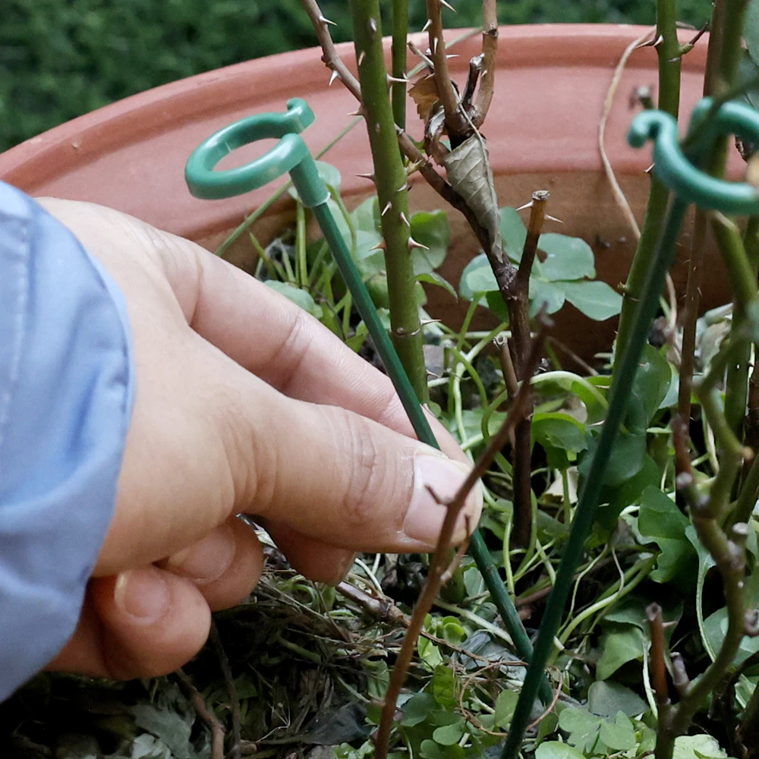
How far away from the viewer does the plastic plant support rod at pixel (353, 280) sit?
35.9 centimetres

